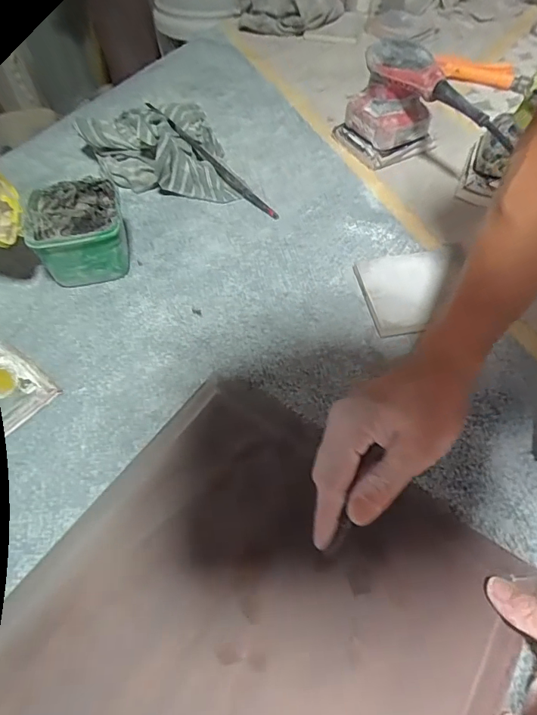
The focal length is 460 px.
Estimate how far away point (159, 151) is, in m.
0.59
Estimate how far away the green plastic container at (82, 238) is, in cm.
51.3
